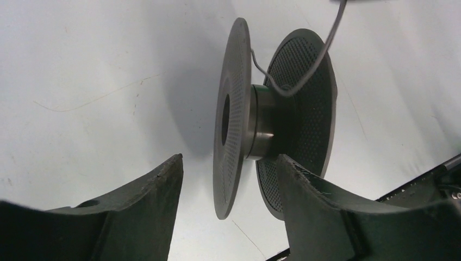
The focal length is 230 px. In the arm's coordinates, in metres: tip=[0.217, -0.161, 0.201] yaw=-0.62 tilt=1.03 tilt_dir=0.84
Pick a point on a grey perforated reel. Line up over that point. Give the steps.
Grey perforated reel: at (269, 125)
Where the gripper would land: (208, 163)
Error right in the image ≈ 0.046 m
Error up in the image ≈ 0.033 m
Image right, in the arm's axes = (cos(yaw), sin(yaw)) = (cos(-0.62), sin(-0.62)) = (0.814, -0.581)
Image up, in the arm's axes = (-sin(yaw), cos(yaw)) = (0.581, 0.814)
Move = error right * image right + error up * image up = 0.046 * (0.814, -0.581) + 0.033 * (0.581, 0.814) = (0.057, 0.000) m
Target = tip + move = (0.217, -0.161) + (0.057, 0.000) = (0.274, -0.161) m
Distance to move = sqrt(0.057^2 + 0.000^2) = 0.057 m
Lined up already (within 0.02 m)? 0.057 >= 0.02, so no
